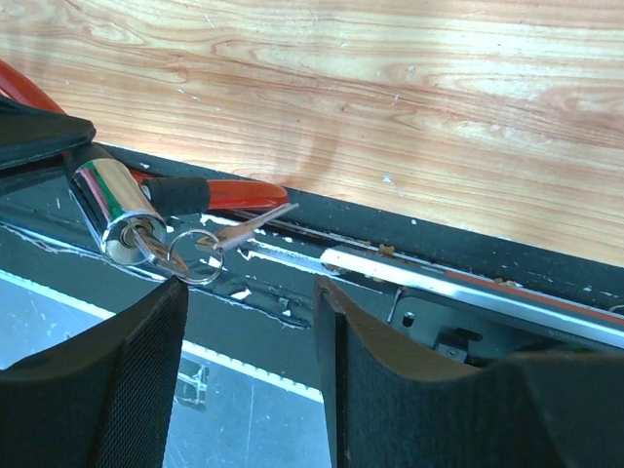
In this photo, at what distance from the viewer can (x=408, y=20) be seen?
21.1 cm

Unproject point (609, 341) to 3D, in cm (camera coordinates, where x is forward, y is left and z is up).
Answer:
(25.1, -16.5, -6.0)

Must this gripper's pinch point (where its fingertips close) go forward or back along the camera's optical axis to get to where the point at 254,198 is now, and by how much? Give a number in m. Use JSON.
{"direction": "forward", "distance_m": 0.069}

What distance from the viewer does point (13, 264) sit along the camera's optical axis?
1.184 feet

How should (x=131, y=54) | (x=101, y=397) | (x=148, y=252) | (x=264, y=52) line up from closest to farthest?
(x=101, y=397), (x=148, y=252), (x=264, y=52), (x=131, y=54)

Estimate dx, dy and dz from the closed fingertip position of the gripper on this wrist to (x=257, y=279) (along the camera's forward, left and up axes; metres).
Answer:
(0.148, 0.017, -0.013)

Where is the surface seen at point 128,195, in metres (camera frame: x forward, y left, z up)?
(0.148, 0.068, 0.014)

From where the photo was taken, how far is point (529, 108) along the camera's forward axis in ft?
0.70

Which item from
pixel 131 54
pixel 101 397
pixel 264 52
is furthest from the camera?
pixel 131 54

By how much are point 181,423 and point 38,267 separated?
194 mm

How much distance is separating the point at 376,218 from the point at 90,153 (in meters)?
0.18

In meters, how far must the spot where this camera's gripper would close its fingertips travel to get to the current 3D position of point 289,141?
0.13

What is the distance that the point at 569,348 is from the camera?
252mm

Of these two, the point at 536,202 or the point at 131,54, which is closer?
the point at 536,202

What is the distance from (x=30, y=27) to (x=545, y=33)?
0.31 m

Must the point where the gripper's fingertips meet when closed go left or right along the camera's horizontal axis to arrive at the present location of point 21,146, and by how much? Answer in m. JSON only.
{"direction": "left", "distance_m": 0.090}

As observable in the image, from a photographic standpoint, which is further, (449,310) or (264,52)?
(449,310)

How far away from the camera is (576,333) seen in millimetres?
254

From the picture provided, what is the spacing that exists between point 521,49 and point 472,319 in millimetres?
148

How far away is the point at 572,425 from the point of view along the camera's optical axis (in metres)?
0.03

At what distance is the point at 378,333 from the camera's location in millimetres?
93

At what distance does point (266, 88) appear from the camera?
0.24 metres

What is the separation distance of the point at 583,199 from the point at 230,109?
197 mm

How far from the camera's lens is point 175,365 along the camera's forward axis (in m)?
0.12

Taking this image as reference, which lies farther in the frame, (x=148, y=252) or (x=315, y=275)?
(x=315, y=275)

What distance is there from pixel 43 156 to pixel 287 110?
5.25 inches

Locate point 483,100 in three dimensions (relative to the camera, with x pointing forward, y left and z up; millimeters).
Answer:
(217, -84, 66)
